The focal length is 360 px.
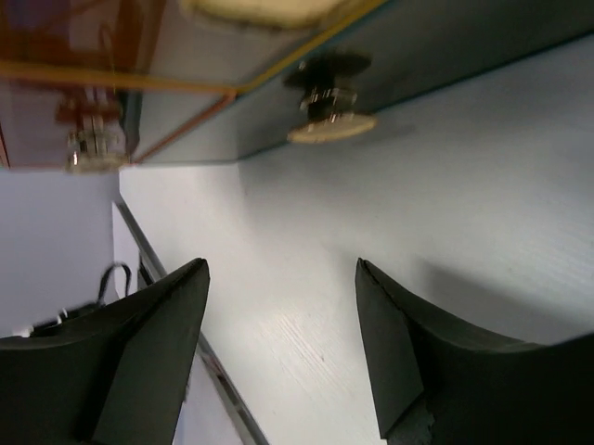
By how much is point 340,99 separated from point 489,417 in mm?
114

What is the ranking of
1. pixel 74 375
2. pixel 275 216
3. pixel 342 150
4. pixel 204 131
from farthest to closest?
pixel 275 216 > pixel 342 150 > pixel 204 131 > pixel 74 375

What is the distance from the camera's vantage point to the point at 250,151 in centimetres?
26.5

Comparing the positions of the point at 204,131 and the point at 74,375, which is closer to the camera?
the point at 74,375

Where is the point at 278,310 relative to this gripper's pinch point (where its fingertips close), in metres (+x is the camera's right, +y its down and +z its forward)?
(-0.008, 0.048, 0.135)

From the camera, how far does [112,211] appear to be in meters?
0.751

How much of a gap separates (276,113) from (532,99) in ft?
0.334

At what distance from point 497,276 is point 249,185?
20.0cm

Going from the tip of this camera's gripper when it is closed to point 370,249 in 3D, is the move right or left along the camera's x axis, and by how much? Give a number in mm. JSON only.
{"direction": "right", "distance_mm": 47}

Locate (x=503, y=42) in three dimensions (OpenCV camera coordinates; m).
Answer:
(0.065, -0.058, 0.113)

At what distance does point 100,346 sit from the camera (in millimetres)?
68

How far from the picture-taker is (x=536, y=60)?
0.126 m

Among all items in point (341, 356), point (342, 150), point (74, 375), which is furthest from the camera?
point (341, 356)

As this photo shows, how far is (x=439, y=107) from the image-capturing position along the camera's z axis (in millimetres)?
158

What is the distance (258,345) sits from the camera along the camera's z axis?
319 millimetres

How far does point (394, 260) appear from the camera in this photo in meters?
0.188

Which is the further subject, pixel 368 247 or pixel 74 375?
pixel 368 247

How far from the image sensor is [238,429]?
368 millimetres

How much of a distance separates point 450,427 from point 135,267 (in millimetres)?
653

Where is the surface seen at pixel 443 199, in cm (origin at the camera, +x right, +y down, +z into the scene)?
(6.5, -1.3, 16.2)

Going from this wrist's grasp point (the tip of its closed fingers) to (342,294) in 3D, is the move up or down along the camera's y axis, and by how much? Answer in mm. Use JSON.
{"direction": "down", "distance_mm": 24}

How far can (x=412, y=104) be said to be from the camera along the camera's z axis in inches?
6.62

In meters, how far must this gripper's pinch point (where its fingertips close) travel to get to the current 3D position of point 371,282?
0.042

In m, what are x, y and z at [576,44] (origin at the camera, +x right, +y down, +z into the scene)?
(0.091, -0.060, 0.117)

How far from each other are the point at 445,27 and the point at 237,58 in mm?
58

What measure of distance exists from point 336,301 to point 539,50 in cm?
16.1

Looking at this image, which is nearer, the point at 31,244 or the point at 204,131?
the point at 204,131
